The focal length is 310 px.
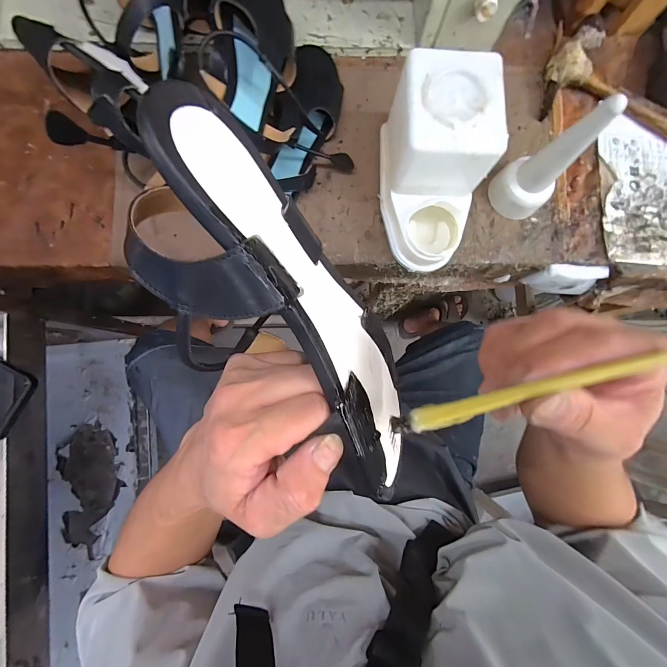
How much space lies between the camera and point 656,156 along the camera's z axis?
0.431 m

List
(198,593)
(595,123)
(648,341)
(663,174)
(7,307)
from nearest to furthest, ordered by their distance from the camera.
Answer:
1. (648,341)
2. (198,593)
3. (595,123)
4. (7,307)
5. (663,174)

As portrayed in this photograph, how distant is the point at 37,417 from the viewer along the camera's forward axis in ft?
1.218

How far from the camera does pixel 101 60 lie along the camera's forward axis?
11.40 inches

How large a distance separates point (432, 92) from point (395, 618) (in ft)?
1.489

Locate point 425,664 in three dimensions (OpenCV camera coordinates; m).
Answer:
(0.057, 0.206, 0.191)

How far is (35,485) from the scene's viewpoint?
361 mm

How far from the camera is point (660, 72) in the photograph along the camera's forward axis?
1.414ft

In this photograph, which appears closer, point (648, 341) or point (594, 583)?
point (648, 341)

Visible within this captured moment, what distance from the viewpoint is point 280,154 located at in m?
0.399

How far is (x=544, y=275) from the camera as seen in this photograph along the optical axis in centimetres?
44.2

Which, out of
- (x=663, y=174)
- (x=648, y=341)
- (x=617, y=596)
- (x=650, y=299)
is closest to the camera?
(x=648, y=341)

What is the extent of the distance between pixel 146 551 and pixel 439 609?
229 mm

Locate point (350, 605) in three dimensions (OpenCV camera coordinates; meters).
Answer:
(0.012, 0.197, 0.223)

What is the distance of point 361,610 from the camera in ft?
0.720

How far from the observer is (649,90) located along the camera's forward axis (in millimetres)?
445

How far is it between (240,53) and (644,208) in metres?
0.549

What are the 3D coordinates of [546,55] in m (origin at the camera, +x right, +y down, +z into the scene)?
(0.306, -0.398, 0.440)

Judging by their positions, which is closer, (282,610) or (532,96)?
(282,610)

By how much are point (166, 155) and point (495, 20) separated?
0.520 m

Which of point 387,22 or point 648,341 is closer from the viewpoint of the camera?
point 648,341

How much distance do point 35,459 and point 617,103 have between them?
70.9 centimetres

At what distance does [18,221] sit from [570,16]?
2.603 ft
